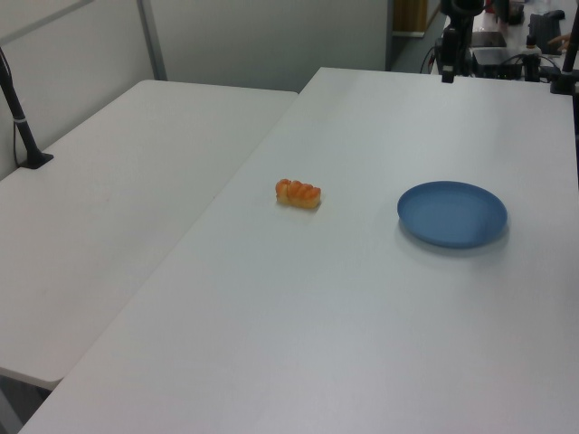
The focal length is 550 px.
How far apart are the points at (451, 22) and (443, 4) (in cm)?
3.3
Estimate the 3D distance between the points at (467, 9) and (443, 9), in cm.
4.2
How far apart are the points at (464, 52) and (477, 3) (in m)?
0.134
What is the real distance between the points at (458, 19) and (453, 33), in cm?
3.3
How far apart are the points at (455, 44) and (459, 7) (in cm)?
6.2
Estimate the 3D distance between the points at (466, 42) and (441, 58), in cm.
11.8
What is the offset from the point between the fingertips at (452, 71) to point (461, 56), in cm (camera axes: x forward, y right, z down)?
1.9, 2.3, -3.5
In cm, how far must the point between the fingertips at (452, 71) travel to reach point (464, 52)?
5.0
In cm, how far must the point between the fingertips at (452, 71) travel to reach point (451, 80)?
5.1
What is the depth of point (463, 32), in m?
0.982
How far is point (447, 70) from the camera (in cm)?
100.0
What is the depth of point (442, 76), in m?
1.009
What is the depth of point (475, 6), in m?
0.946
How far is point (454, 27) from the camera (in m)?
0.965
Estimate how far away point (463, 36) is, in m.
0.981
